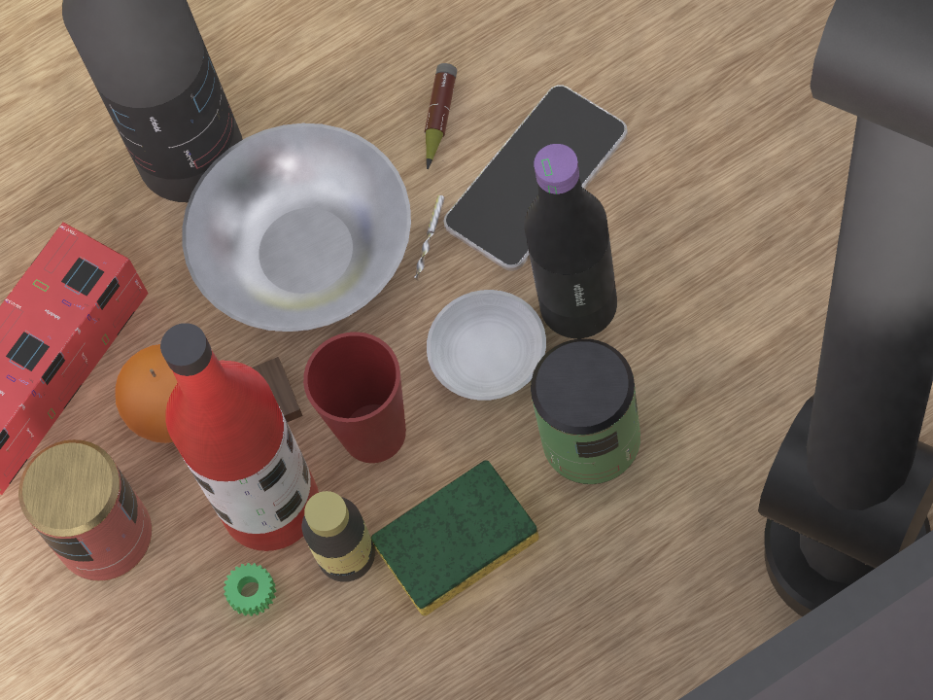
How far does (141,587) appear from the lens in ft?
5.914

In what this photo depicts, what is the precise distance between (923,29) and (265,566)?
806 mm

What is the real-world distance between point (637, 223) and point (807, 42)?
0.683ft

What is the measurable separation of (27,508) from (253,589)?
18.3cm

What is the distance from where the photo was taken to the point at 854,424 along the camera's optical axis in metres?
1.477

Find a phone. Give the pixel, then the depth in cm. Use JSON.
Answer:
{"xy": [513, 178], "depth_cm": 189.6}

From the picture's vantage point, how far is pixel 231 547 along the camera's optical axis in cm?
180.7

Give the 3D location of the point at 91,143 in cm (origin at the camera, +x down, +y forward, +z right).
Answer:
(-16.8, 196.1, -30.6)

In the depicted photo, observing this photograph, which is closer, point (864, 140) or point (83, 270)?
point (864, 140)

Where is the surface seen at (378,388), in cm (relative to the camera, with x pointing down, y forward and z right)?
(2.9, 181.1, -6.6)

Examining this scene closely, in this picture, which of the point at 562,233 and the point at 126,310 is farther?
the point at 126,310

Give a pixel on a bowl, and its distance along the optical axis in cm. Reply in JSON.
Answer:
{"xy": [296, 227], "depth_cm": 190.5}

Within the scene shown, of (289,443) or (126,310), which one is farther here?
(126,310)

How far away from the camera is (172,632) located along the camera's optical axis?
5.858 feet

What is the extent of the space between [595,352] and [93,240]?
0.411 metres

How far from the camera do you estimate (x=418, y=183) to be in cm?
191.3

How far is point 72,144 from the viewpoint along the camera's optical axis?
1963mm

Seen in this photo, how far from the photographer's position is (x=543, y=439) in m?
1.760

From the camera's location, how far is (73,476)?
1724mm
